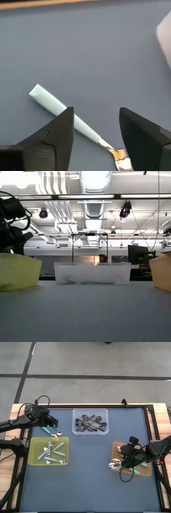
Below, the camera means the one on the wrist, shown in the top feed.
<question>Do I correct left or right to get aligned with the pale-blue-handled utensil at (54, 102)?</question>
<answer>Left</answer>
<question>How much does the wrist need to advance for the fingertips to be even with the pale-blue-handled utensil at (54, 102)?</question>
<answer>5 cm</answer>
